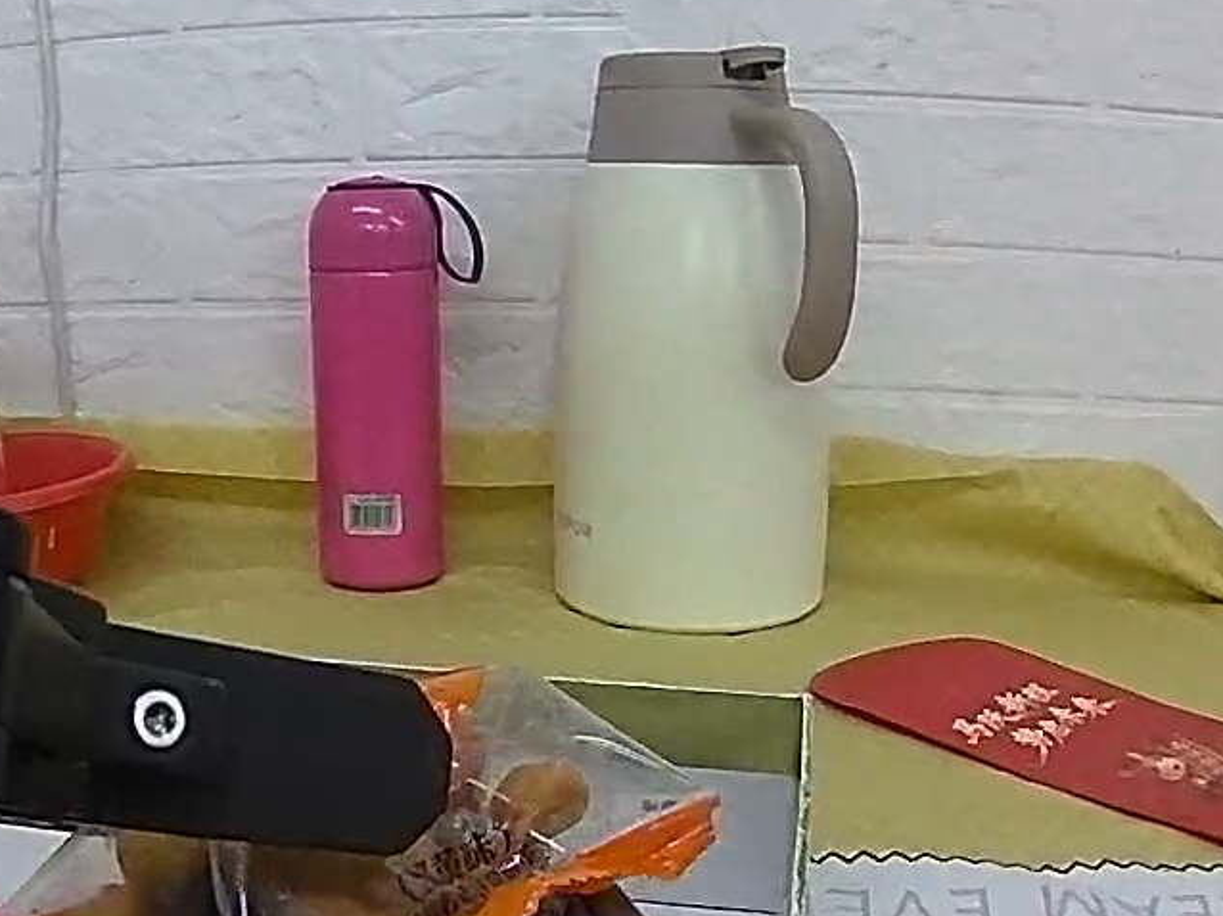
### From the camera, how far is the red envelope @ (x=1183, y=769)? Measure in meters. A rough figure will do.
0.46 meters or so.

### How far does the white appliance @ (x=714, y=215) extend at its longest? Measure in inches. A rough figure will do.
Around 10 inches long.

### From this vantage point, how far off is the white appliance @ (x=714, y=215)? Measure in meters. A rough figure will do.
I'd say 0.60 meters.

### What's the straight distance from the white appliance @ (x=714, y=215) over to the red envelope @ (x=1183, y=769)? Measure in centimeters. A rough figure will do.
About 30 centimeters.

